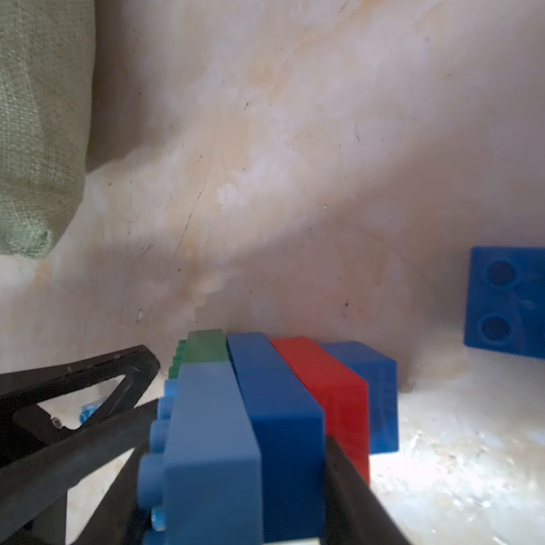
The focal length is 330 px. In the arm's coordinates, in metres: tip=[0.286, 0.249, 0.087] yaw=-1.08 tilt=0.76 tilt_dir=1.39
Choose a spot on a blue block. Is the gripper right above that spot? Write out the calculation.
Blue block: pixel (281, 411)
Going straight down, the gripper lands at: (334, 389)
Gap right in the picture ≈ 0.016 m, ignoring height (the point only appears left of the landing spot because of the viewpoint)
Gap up in the picture ≈ 0.020 m, ignoring height (the point only appears below the landing spot because of the viewpoint)
Picture right, in the arm's axes = (cos(yaw), sin(yaw)) = (cos(-1.08), sin(-1.08)) = (0.471, -0.882)
Picture up, in the arm's axes = (-sin(yaw), cos(yaw)) = (0.882, 0.471)
Move = gap right * picture right + gap up * picture up = 0.016 * (0.471, -0.882) + 0.020 * (0.882, 0.471) = (0.025, -0.005) m
Target = tip + move = (0.286, 0.249) + (0.025, -0.005) = (0.311, 0.244) m
Distance to move = sqrt(0.025^2 + (-0.005)^2) = 0.025 m
Lined up (within 0.02 m)? 0.025 >= 0.02, so no
